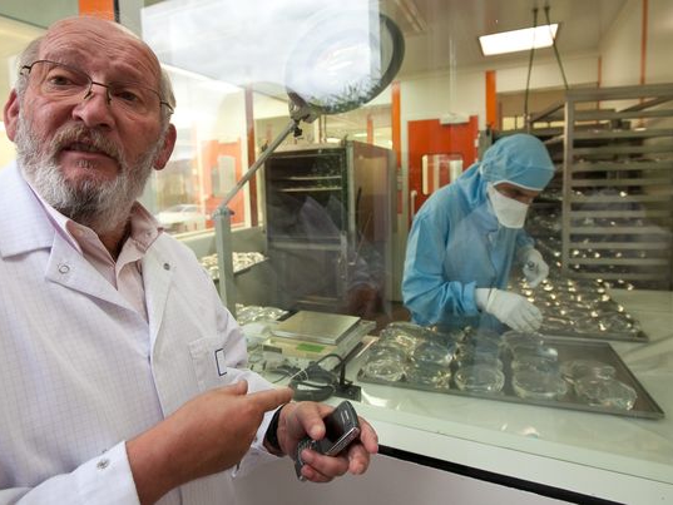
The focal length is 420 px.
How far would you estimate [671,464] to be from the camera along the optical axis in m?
0.82

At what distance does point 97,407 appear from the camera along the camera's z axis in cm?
59

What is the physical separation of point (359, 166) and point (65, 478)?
4.73ft

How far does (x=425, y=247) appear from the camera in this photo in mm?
1508

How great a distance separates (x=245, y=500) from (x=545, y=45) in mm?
1698

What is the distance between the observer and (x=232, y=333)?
0.96m

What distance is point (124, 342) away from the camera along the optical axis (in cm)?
65

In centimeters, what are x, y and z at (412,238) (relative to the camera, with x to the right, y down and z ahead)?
(28, -5, 153)

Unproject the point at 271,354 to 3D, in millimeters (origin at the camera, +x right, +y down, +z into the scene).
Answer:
(-207, 321, 1310)

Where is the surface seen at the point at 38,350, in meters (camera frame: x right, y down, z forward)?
(-0.41, 0.13, 0.56)

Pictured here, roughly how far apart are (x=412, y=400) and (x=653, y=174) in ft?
3.52

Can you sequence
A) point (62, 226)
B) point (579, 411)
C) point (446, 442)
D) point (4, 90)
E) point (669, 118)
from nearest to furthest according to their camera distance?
point (62, 226)
point (446, 442)
point (579, 411)
point (669, 118)
point (4, 90)

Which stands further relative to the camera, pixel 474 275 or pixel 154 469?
pixel 474 275

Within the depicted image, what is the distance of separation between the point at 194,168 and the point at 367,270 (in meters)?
1.31

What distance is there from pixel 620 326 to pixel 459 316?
1.78 feet

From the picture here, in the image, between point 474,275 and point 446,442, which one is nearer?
point 446,442

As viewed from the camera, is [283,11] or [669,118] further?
[283,11]

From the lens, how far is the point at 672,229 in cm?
133

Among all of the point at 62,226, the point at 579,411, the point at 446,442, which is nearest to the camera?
the point at 62,226

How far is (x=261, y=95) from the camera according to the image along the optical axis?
178 cm

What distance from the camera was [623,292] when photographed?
1.49 meters

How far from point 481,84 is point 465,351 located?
99 cm

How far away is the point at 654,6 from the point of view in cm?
137
